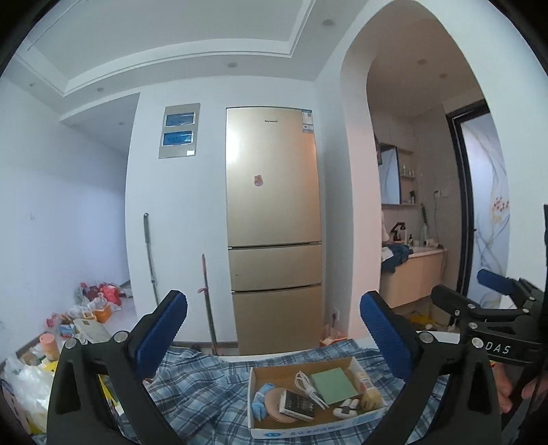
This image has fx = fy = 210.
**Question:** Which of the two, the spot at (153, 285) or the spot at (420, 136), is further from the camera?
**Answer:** the spot at (420, 136)

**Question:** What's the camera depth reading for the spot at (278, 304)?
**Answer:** around 115 centimetres

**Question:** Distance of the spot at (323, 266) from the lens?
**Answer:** around 176 centimetres

